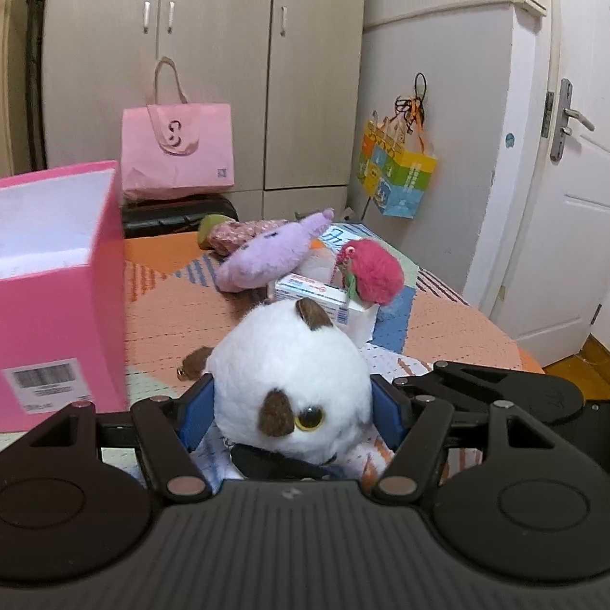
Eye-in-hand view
Q1. Quick check: width of the round white plush toy @ <291, 379>? Use a full sentence.
A1. The physical width of the round white plush toy @ <291, 379> comes out to 2.5in.

Q2. What is the Euclidean distance between the pink bag @ <176, 149> and the pink box @ <45, 294>? Use a full sentence.
A2. In the real scene, the pink bag @ <176, 149> and the pink box @ <45, 294> are separated by 34.7in, point to point.

Q3. depth of the red fuzzy plush @ <377, 270>
Use a full sentence.
A3. The camera is separated from the red fuzzy plush @ <377, 270> by 10.4in.

